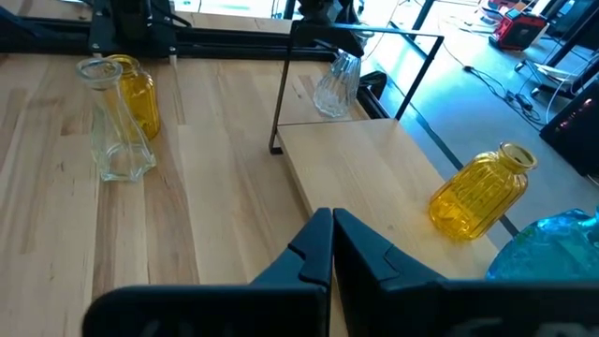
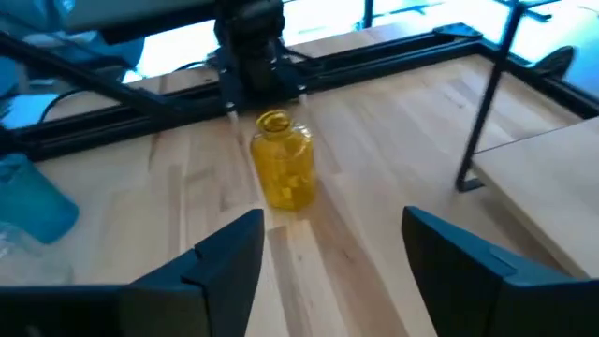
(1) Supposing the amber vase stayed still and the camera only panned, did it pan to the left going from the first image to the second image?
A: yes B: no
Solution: B
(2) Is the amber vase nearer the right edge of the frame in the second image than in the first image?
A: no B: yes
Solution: A
